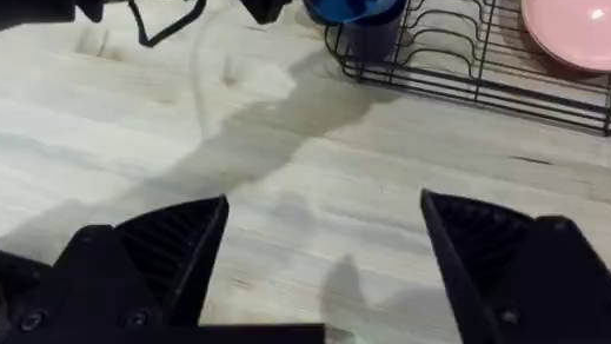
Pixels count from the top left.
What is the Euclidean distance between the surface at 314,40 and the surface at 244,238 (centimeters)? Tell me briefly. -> The distance of the surface at 314,40 from the surface at 244,238 is about 28.5 cm.
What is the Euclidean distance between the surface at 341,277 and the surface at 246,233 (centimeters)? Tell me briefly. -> The distance of the surface at 341,277 from the surface at 246,233 is about 13.0 cm.
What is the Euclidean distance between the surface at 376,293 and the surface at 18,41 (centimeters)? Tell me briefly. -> The distance of the surface at 376,293 from the surface at 18,41 is about 62.6 cm.
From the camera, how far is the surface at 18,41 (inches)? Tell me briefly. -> From the lens, the surface at 18,41 is about 25.4 in away.
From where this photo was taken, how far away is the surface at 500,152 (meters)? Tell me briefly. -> Along the camera's viewing axis, the surface at 500,152 is 0.533 m out.
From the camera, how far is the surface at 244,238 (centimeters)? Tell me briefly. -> The surface at 244,238 sits 54.6 cm from the camera.
